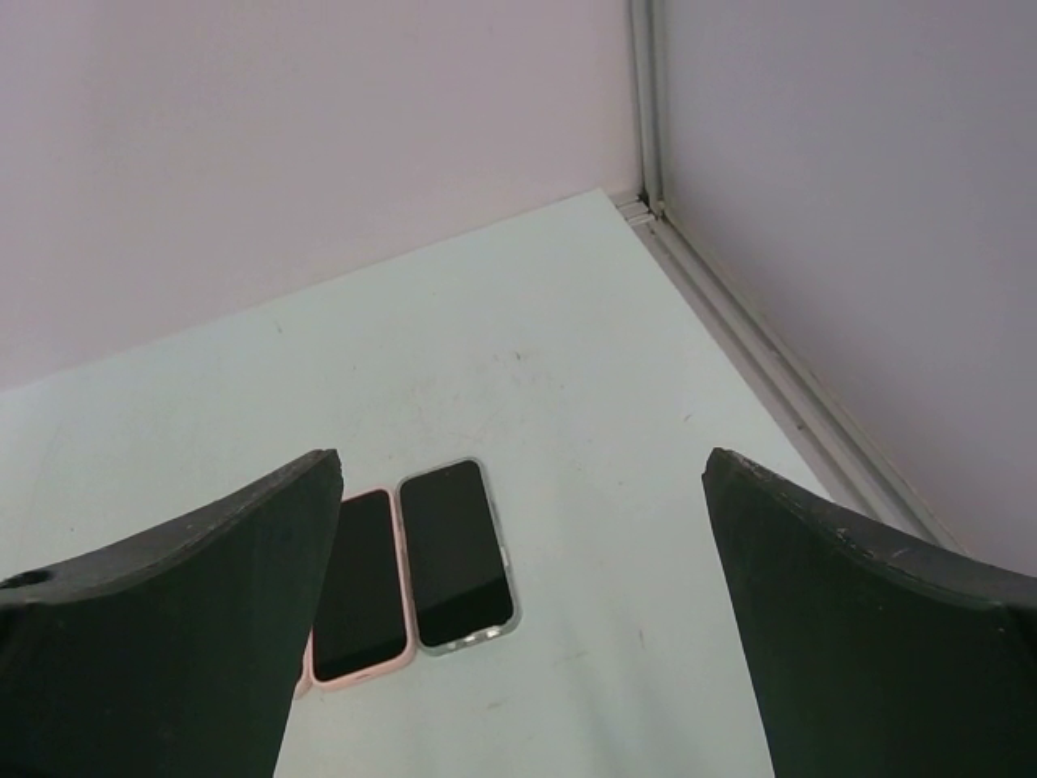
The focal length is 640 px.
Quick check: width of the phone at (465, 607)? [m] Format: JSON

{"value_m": 0.071}

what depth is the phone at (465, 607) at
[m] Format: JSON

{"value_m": 0.446}

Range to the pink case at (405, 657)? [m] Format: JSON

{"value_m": 0.429}

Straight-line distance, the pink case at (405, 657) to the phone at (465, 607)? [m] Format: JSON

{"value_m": 0.052}

